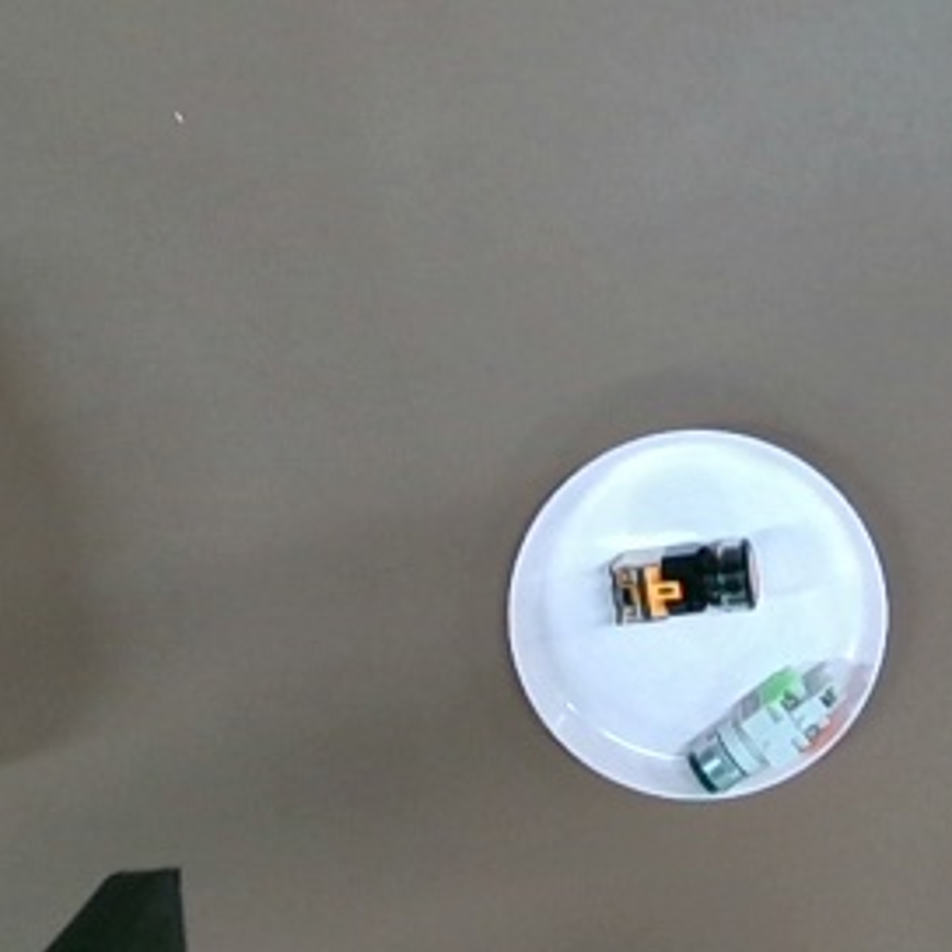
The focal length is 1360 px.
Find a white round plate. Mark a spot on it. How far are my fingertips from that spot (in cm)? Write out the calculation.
Where the fingertips would meet: pixel (584, 890), depth ≈ 16.4 cm
White round plate: pixel (621, 691), depth ≈ 68.2 cm
Ahead = object depth − fingertip depth = 68.2 − 16.4 = 51.8 cm
Right of the fingertips ≈ -1.5 cm
Down from the fingertips ≈ 8.8 cm
Total distance = √(ahead² + right² + down²) = √(51.8² + (-1.5)² + 8.8²) = 52.6 cm
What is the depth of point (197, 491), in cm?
67.7
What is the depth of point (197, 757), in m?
0.692
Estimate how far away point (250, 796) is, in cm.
69.4
